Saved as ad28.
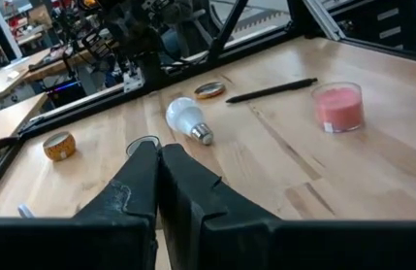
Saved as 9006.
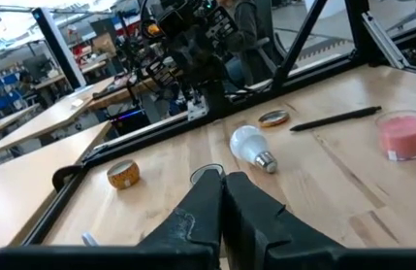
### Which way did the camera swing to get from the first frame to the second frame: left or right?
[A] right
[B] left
B

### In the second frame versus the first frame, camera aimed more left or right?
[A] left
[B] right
A

